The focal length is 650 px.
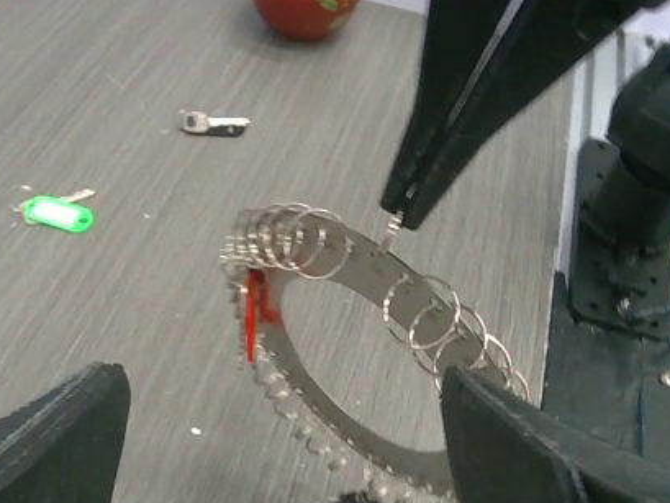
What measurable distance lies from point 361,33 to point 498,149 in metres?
0.195

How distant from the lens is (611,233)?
0.474 m

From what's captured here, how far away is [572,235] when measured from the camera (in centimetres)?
49.4

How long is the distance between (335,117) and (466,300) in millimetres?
208

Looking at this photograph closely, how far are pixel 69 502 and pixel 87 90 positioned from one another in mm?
500

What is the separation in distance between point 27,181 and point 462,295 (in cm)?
32.5

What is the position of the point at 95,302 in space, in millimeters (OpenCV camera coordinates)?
(-153, 32, 402)

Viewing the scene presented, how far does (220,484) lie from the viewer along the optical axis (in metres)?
0.334

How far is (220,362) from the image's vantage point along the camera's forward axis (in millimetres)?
384

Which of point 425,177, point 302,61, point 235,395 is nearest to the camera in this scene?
point 425,177

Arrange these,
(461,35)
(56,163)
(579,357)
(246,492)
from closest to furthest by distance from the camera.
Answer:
1. (461,35)
2. (246,492)
3. (579,357)
4. (56,163)

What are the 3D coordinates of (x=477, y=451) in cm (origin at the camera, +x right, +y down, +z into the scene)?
(2.7, 3.8, 12.2)

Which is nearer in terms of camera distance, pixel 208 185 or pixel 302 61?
pixel 208 185

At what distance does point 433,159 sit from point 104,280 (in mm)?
307

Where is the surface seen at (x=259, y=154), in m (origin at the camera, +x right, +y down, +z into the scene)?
(-0.060, -0.076, 0.514)

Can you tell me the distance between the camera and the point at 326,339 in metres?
0.405

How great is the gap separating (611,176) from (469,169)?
11.1 centimetres

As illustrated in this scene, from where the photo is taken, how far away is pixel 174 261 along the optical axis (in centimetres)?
43.3

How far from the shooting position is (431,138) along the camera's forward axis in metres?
0.162

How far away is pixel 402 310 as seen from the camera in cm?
19.3

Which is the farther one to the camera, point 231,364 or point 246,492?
point 231,364

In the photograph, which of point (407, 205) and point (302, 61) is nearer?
point (407, 205)

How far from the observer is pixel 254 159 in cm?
50.9
